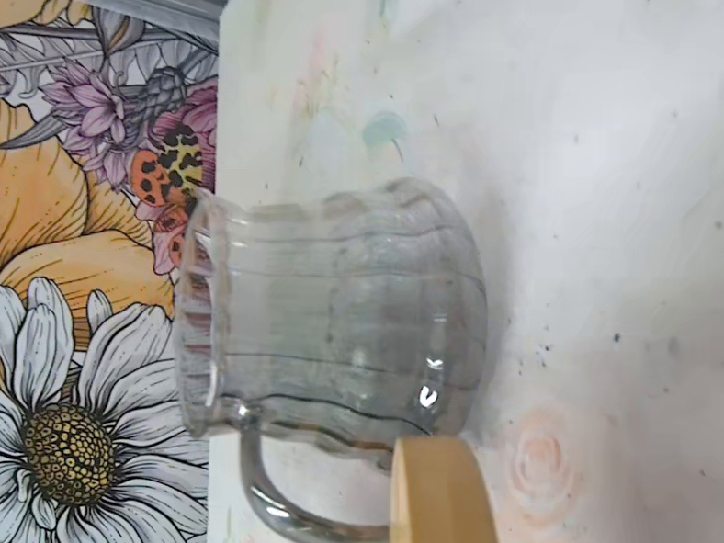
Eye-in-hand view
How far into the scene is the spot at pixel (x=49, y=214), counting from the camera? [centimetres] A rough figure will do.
69 centimeters.

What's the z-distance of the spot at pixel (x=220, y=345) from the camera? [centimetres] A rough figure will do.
19 centimeters.

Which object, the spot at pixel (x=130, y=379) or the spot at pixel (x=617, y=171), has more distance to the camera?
The spot at pixel (x=130, y=379).

